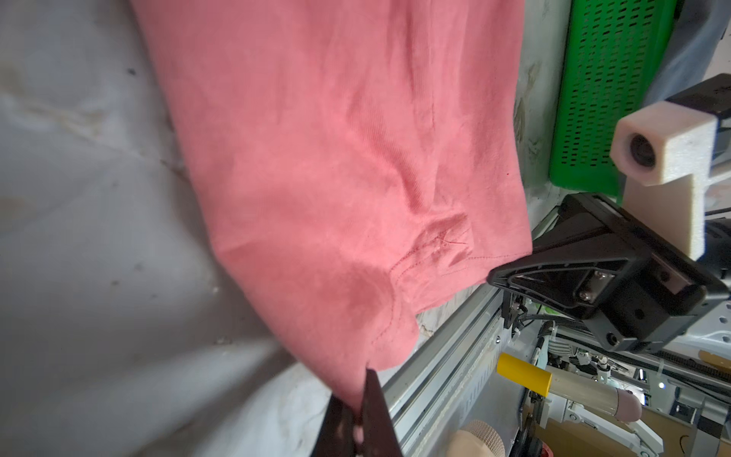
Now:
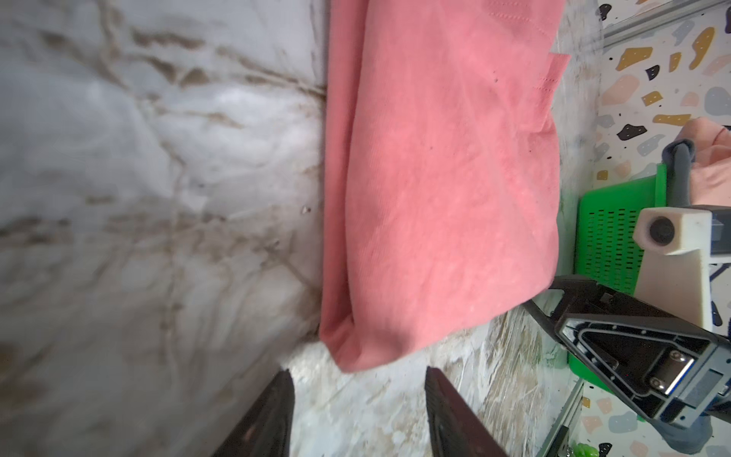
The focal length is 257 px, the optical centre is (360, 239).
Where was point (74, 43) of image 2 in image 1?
out of view
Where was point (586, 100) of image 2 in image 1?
out of view
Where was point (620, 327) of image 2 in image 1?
moved
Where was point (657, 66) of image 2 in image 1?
out of view
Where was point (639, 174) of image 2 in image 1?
out of view
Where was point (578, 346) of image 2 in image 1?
moved
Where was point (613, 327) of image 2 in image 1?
moved
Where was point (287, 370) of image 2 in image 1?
moved
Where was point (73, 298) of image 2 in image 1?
out of view
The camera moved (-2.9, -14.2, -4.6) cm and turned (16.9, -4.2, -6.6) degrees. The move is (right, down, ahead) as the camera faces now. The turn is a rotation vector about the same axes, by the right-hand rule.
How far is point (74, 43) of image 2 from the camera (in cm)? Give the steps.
Same point in image 1: out of view, so can't triangulate
Depth ≈ 5.8 cm
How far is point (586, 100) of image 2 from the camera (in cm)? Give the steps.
Same point in image 1: out of view, so can't triangulate
Depth ≈ 44.9 cm
